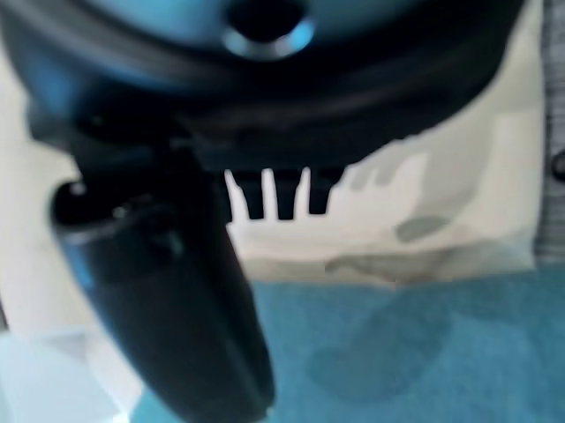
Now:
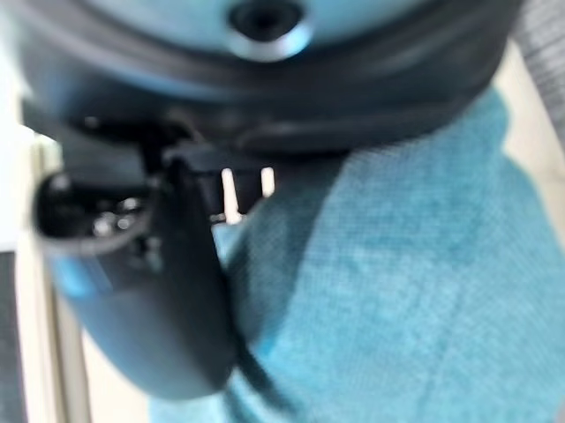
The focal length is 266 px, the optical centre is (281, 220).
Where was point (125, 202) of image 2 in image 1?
moved
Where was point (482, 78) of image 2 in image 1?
on the gripper
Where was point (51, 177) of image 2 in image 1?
on the gripper
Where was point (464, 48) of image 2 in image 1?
on the gripper
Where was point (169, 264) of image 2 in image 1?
on the gripper
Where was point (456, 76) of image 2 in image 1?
on the gripper
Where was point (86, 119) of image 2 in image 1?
on the gripper
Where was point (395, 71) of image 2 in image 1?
on the gripper
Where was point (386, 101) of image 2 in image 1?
on the gripper
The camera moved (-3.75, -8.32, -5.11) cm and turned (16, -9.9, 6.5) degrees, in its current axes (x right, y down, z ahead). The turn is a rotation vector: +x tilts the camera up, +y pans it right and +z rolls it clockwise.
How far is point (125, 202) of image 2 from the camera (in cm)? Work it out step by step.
Same point in image 1: it moved, so can't triangulate
Depth by eye: about 6.3 cm
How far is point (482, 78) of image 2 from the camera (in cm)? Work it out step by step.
Same point in image 1: it moves with the camera, so can't triangulate
Depth by eye: about 5.4 cm
